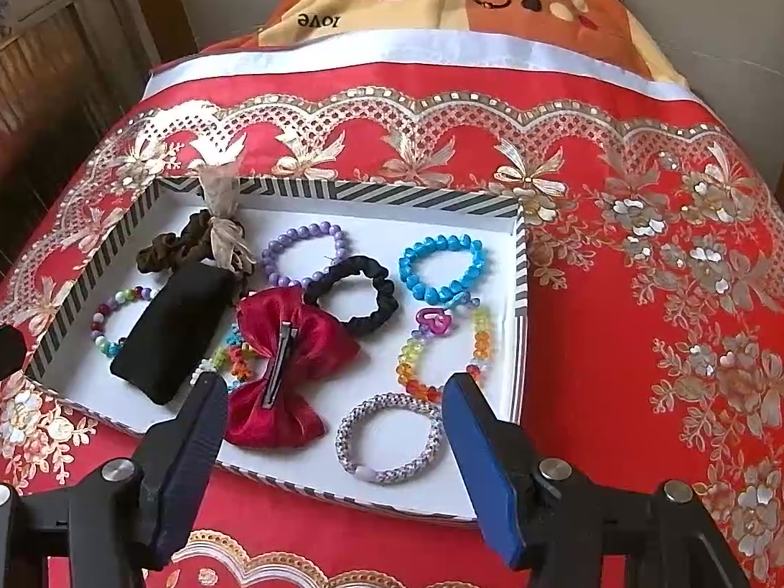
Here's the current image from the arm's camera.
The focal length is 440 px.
1. Someone meant to say 'the right one' of the black pouch seen at (174, 329) and the black scrunchie seen at (358, 326), as the camera sees them, but said 'the left one' by mistake. Which did they intend, the black scrunchie seen at (358, 326) or the black pouch seen at (174, 329)?
the black scrunchie
2. Always grabbing the leftmost remaining item in view, which of the red bow clip seen at (306, 345) or the black pouch seen at (174, 329) gets picked second?
the red bow clip
